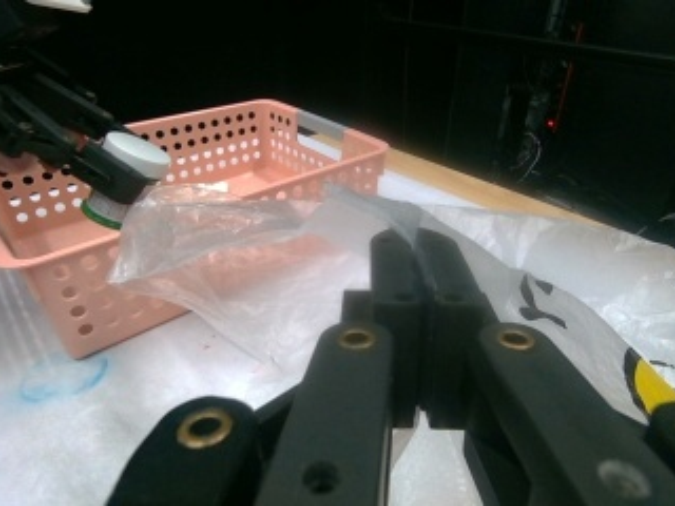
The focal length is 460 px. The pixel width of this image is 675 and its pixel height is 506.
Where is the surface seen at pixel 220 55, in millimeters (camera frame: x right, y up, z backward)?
(-276, 469, -1110)

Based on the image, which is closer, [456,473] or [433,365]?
[433,365]

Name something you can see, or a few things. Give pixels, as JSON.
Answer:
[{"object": "clear plastic bag", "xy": [275, 235]}]

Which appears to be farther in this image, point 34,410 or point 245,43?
point 245,43

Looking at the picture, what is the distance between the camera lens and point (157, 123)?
1.507 ft

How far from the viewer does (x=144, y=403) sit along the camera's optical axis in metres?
0.272

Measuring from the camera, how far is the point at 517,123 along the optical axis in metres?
1.806

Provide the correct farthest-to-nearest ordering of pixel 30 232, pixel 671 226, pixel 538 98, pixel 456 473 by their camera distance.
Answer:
pixel 538 98 > pixel 671 226 > pixel 30 232 > pixel 456 473

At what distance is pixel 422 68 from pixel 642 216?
3.119 feet

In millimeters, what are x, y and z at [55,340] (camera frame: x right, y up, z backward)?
(-189, -59, -321)

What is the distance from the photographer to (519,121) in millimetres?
1801

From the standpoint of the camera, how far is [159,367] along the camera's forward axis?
296 mm

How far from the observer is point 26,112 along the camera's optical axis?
10.28 inches

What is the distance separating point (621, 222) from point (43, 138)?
6.052 ft

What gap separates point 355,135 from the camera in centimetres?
42.3

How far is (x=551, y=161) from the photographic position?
74.44 inches

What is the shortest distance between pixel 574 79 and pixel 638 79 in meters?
0.281

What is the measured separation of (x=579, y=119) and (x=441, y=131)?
2.354 ft
